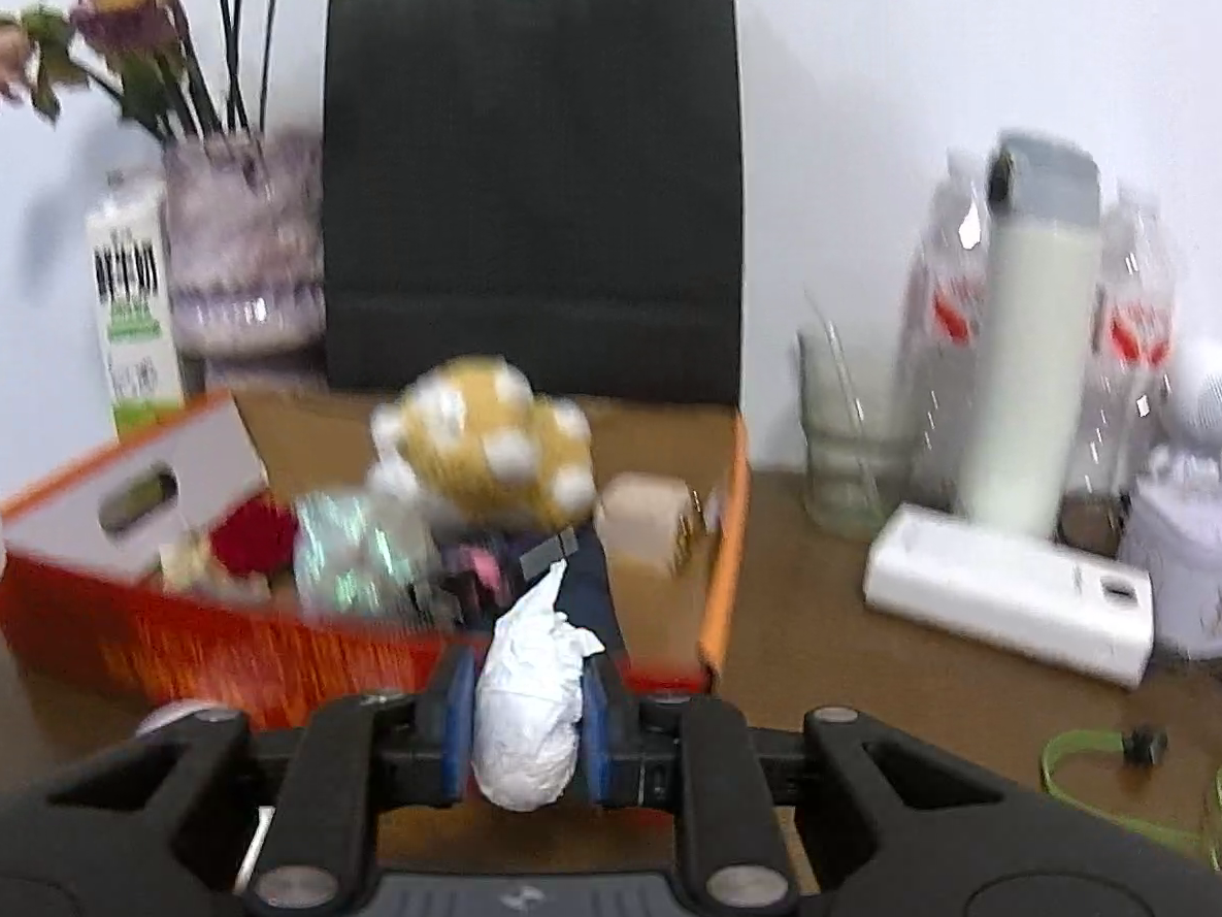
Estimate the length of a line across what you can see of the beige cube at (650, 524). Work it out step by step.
Real size: about 5.3 cm
Edge pixels: (641, 572), (660, 477)
Size in pixels = sqrt((660 - 641)^2 + (572 - 477)^2) = 97 px
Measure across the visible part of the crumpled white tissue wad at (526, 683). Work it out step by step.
Real size: about 1.7 cm
Edge pixels: (480, 672), (583, 697)
Size in pixels = sqrt((583 - 480)^2 + (697 - 672)^2) = 106 px
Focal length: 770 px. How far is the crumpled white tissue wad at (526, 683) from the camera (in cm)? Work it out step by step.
Distance from the camera = focal length * real size / size in pixels = 770 * 1.7 / 106 = 12.3 cm
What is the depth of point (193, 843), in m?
0.066
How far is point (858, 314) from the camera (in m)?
0.482
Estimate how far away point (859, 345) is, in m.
0.488
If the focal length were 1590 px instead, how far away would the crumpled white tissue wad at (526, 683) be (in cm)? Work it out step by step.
Distance from the camera = focal length * real size / size in pixels = 1590 * 1.7 / 106 = 25.5 cm
